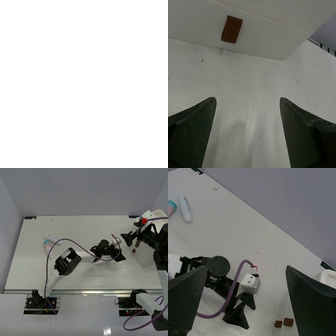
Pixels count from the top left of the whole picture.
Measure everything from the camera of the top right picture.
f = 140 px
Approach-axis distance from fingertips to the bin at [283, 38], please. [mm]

In the gripper's forward direction, the gap from the tips to the bin at [283, 38] measures 107 millimetres.

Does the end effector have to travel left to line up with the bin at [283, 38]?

No.

